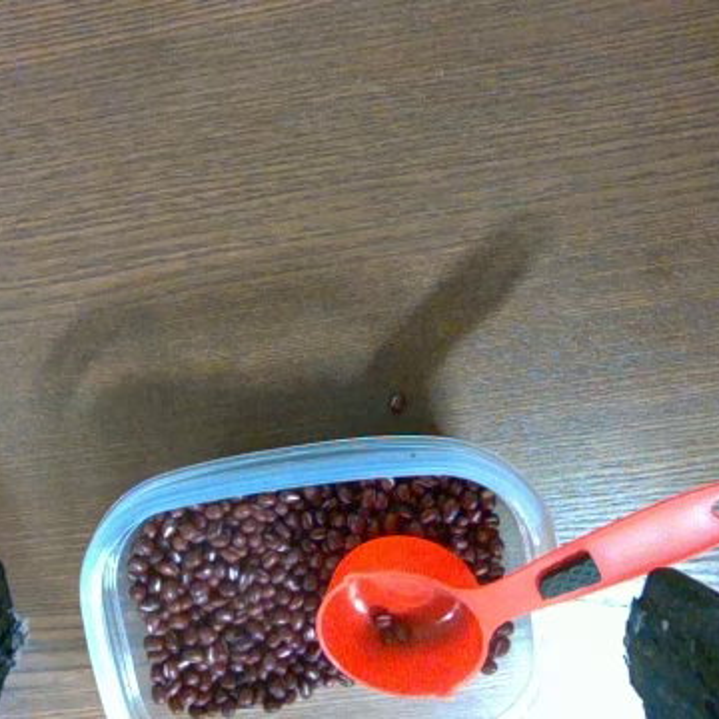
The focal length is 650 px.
What's the forward offset of the bowl at pixel (372, 452) from the fingertips along the tool axis?
0.108 m

Give the depth of the bright orange-red plastic scoop at pixel (400, 576) relative to the camera.
0.217 m

How far left/right must the TCP travel to sit in line with the bright orange-red plastic scoop at pixel (400, 576)?
Right by 0.023 m

Is the bowl at pixel (372, 452) found on the right side of the jaws from the camera's view? (Y/N)
Y

